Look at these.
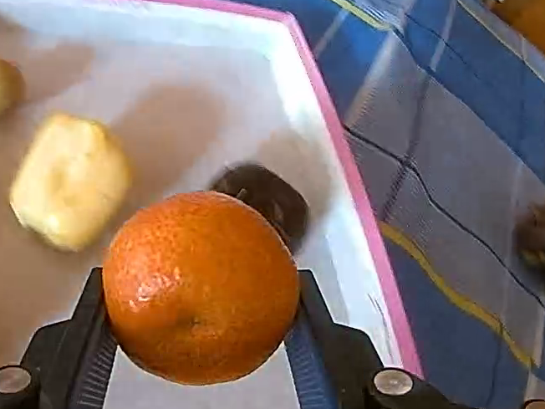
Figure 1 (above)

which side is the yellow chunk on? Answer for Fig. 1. left
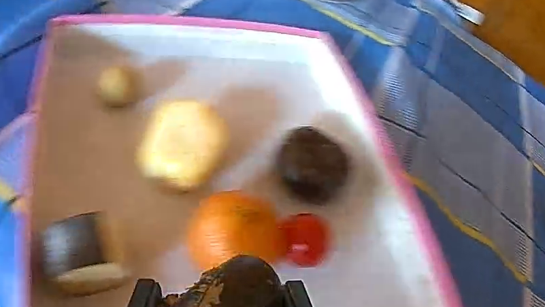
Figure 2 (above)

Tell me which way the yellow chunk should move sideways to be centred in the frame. right
